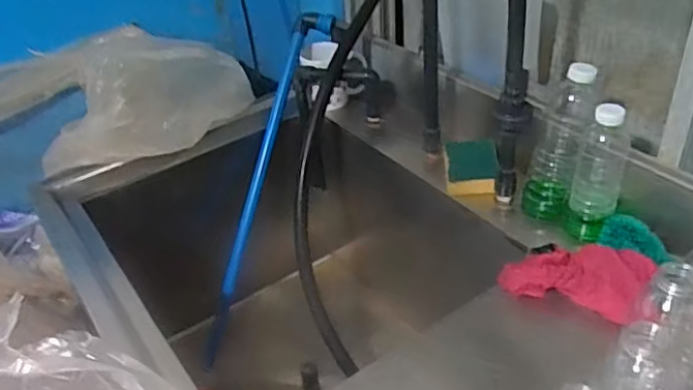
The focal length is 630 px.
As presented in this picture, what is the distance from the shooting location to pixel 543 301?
0.713 meters

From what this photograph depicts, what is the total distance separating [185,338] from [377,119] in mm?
518

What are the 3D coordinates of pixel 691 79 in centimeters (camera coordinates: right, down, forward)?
(41.2, -13.8, 75.3)

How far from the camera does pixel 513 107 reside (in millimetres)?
768

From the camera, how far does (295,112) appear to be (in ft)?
3.677

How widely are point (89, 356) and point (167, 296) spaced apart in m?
0.678

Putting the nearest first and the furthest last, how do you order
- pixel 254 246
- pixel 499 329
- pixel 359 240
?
1. pixel 499 329
2. pixel 254 246
3. pixel 359 240

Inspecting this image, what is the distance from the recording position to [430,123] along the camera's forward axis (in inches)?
36.96

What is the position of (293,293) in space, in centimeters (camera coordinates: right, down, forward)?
(-10.0, 18.4, 117.9)

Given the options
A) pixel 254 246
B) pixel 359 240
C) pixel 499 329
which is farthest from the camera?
pixel 359 240

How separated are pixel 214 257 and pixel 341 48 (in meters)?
0.444

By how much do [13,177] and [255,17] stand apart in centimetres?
54.5

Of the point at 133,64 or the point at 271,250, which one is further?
the point at 271,250

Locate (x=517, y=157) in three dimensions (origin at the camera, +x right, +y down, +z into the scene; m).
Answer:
(0.231, -0.050, 0.852)

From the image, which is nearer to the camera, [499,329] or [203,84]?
[499,329]

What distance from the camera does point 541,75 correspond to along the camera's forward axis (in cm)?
100.2

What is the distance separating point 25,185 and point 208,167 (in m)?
0.372

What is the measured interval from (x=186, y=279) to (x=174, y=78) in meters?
0.363

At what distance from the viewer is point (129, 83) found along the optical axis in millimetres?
1012

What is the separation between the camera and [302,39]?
1.110m

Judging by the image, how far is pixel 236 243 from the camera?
43.42 inches

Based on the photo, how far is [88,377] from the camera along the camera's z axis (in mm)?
450
